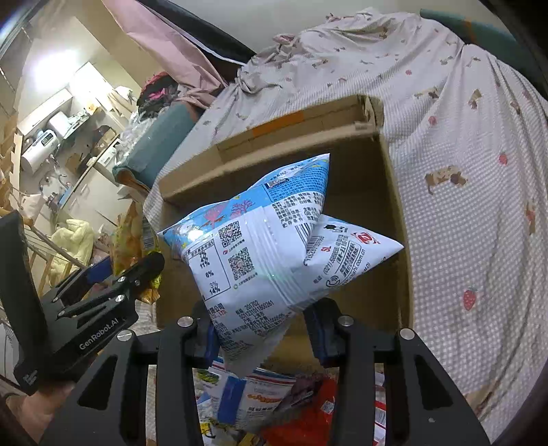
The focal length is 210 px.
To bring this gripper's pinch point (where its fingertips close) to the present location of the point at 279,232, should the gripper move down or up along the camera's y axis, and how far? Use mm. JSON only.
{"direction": "up", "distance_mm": 35}

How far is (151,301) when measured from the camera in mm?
140

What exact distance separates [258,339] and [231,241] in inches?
1.79

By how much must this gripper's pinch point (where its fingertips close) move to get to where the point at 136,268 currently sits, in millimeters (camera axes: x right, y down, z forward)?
(-104, -4, 14)

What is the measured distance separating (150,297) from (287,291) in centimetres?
12.3

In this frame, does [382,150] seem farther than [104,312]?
Yes

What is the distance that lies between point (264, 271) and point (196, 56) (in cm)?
122.9

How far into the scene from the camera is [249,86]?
0.81 m

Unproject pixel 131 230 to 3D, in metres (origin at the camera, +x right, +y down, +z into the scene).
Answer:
(-0.107, 0.002, 0.144)

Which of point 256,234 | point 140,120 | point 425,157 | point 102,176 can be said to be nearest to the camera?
point 256,234

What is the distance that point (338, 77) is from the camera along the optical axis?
0.51m

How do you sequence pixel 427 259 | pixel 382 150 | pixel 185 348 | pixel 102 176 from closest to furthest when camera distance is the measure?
pixel 185 348, pixel 382 150, pixel 427 259, pixel 102 176

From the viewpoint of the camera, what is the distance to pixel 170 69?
0.70m

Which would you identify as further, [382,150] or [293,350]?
[293,350]

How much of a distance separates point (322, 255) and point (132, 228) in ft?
0.47

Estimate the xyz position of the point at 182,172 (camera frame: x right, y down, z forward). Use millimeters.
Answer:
(-135, -89, 314)

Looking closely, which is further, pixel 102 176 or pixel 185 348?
pixel 102 176

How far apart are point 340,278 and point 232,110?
0.80m

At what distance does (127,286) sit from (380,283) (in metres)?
0.24

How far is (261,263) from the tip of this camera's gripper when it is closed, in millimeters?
53

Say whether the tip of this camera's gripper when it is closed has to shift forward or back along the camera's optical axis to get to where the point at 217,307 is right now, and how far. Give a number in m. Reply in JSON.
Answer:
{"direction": "back", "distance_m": 0.047}

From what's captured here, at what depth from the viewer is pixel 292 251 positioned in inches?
3.12

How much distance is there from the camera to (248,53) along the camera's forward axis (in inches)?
36.79

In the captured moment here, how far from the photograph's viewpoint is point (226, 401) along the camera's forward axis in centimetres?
13.7

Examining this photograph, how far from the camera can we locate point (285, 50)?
805 millimetres

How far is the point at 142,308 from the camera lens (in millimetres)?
387

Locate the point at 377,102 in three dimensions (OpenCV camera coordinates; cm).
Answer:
(9.7, -10.9, 14.0)
